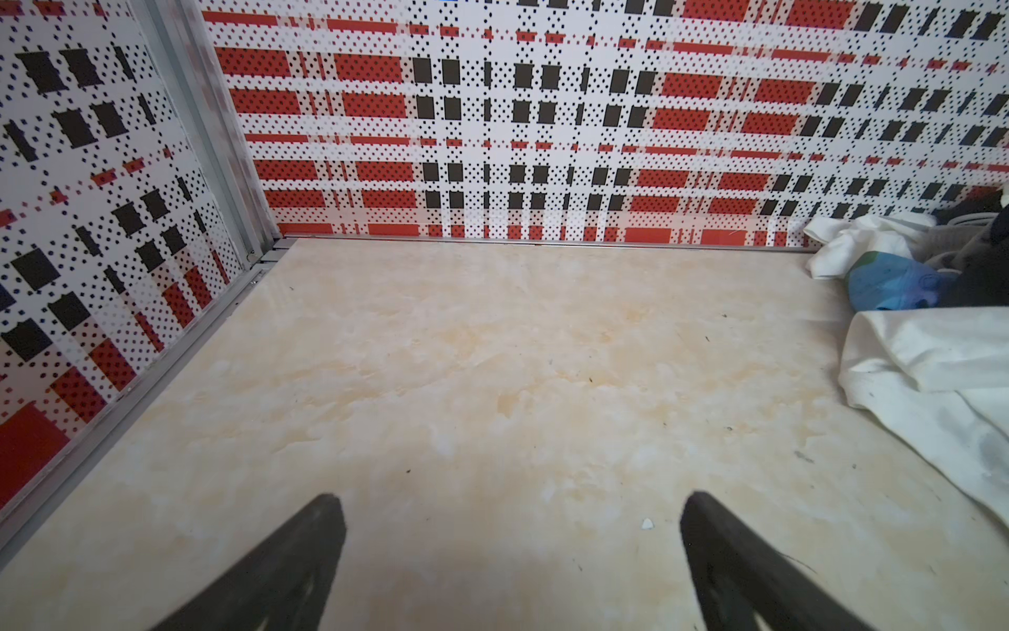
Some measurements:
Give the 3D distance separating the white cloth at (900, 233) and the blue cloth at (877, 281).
roughly 206 mm
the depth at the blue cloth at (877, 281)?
roughly 345 mm
